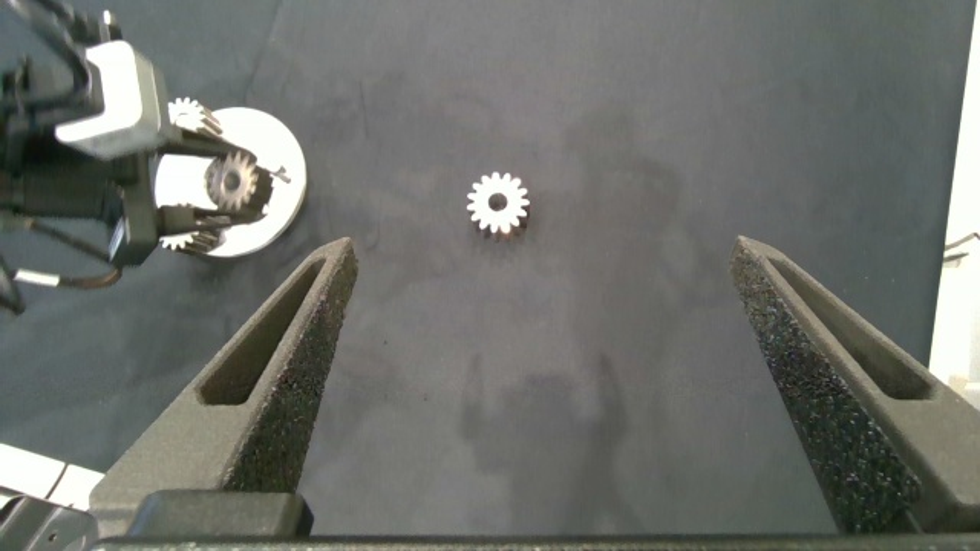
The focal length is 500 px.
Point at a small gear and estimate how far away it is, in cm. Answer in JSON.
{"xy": [498, 205], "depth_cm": 42.1}
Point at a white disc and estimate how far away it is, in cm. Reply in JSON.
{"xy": [253, 129], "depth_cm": 44.9}
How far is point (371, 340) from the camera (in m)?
0.420
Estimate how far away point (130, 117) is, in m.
0.255
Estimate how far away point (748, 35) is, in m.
0.440
